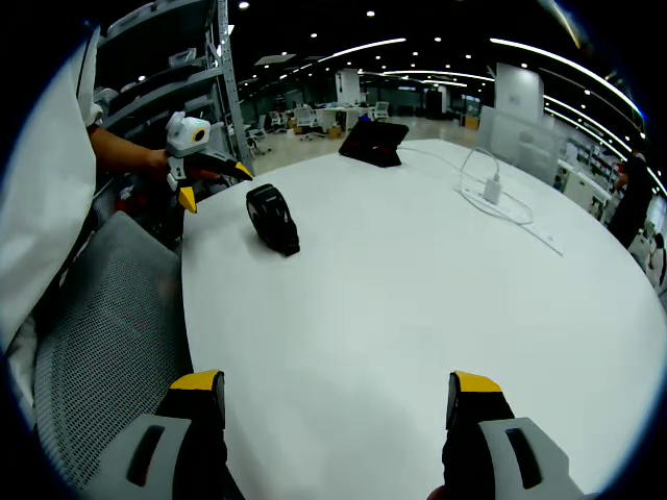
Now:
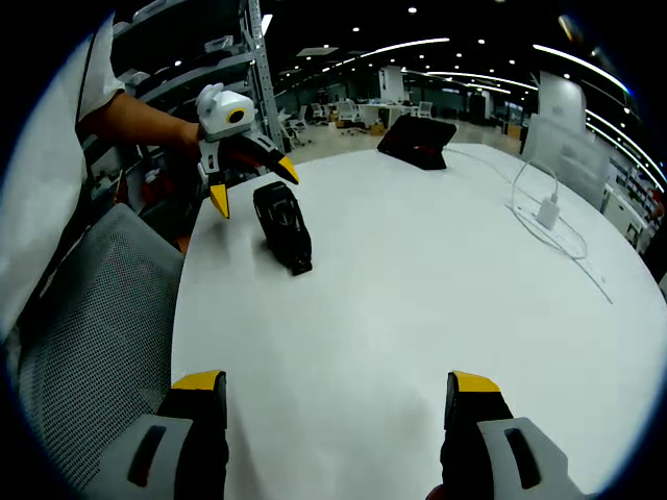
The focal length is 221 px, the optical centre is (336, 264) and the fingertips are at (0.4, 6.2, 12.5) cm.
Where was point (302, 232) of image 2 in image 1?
[289, 223]
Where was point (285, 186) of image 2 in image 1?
[273, 187]
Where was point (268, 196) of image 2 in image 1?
[261, 194]
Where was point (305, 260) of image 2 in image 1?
[294, 243]
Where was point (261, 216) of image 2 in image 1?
[254, 211]
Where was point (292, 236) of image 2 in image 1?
[281, 227]
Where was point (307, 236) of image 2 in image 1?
[294, 225]
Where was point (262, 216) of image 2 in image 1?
[256, 211]
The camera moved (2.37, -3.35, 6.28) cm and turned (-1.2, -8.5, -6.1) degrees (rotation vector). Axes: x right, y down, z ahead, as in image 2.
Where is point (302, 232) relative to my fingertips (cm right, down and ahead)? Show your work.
Match in image 1: (289, 223)
Lens distortion: small
With the camera's turn undone = (289, 223) rotated by (1.2, 8.5, 6.1) degrees = (327, 216)
Disparity in x = 327 - 302 = 25 px
Pixels from centre = 327 - 336 = -9 px
Depth = (focal length * move right - pixels from centre * move ahead) / disparity = (221 * 2.37 - (-9) * 6.28) / 25 = (523.77 - (-56.52)) / 25 = 580.29 / 25 = 23.2 cm
Right of the camera = (x - centre x) * depth / focal length = (302 - 336) * 23.2 / 221 = -3.6 cm
Down from the camera = (y - centre y) * depth / focal length = (232 - 264) * 23.2 / 221 = -3.4 cm
Offset = (right, down, depth) - fingertips = (-3.6, -3.4, 23.2) - (0.4, 6.2, 12.5) = (-4.0, -9.6, 10.7) cm
Would closing now pinch that exact spot? no
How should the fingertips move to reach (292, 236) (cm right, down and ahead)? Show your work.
Match in image 1: (281, 227)
Lens distortion: small
With the camera's turn undone = (281, 227) rotated by (1.2, 8.5, 6.1) degrees = (319, 219)
Disparity in x = 319 - 292 = 27 px
Pixels from centre = 319 - 336 = -17 px
Depth = (focal length * move right - pixels from centre * move ahead) / disparity = (221 * 2.37 - (-17) * 6.28) / 27 = (523.77 - (-106.76)) / 27 = 630.53 / 27 = 23.4 cm
Right of the camera = (x - centre x) * depth / focal length = (292 - 336) * 23.4 / 221 = -4.7 cm
Down from the camera = (y - centre y) * depth / focal length = (236 - 264) * 23.4 / 221 = -3.0 cm
Offset = (right, down, depth) - fingertips = (-4.7, -3.0, 23.4) - (0.4, 6.2, 12.5) = (-5.1, -9.2, 10.9) cm
Would closing now pinch that exact spot? no
